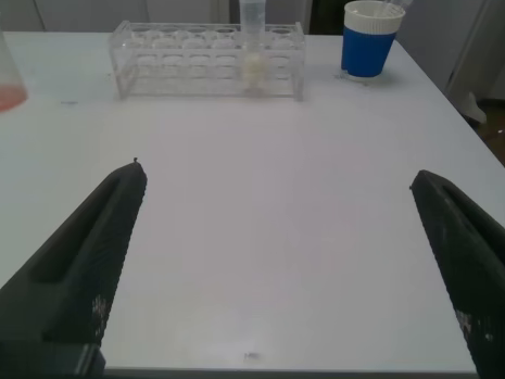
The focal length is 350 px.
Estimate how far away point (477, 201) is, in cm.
32.3
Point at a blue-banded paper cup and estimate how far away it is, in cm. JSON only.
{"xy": [374, 17], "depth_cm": 43.7}
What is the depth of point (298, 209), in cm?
31.2
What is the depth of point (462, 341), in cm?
22.6
